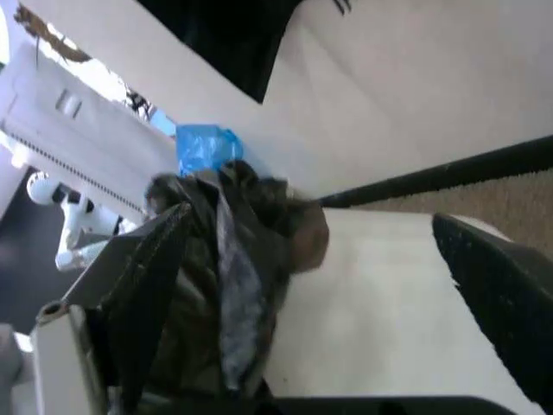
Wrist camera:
depth check: pixel <350, 22> vs pixel <22, 106>, which is farther

That would be pixel <22, 106>.

depth check: pixel <491, 134> vs pixel <491, 75>, which is farther

That would be pixel <491, 134>.

depth check: pixel <128, 149> vs pixel <520, 149>, which is farther

That would be pixel <128, 149>.

Depth reading at pixel <412, 41> (cm)?

36.8 cm from the camera.

What is the direct line distance between pixel <412, 41> and pixel <22, 106> (cm)?

~143.7 cm

How far is pixel <350, 22> away from pixel <128, 149> (cm)?

Somewhere around 119.6 cm.

